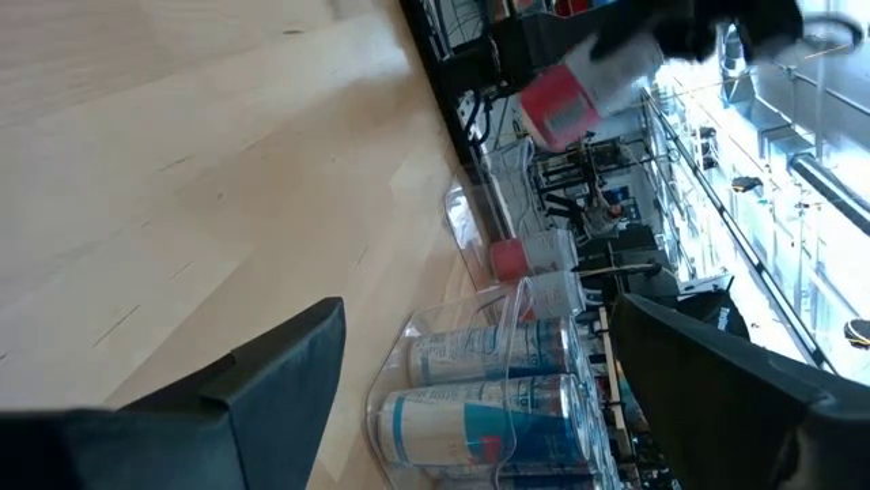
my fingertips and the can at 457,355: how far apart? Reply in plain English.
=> The straight-line distance between the gripper tips and the can at 457,355 is 24.4 centimeters.
